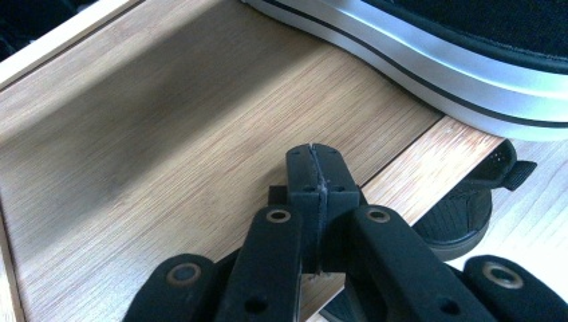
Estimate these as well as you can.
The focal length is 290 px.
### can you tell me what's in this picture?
a black gripper with its fingers closed is over the edge of a wooden surface, with a curved silver-rimmed object at the top right and a dark shoe on the floor below.

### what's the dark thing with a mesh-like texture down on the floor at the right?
it looks like a black shoe.

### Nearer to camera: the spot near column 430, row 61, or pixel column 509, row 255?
the spot near column 430, row 61

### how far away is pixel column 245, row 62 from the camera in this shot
14.9 cm

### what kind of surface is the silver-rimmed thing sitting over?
it's over a flat, light brown wood-grain surface.

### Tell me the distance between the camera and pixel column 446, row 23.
10.2 cm

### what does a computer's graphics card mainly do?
renders images for the display

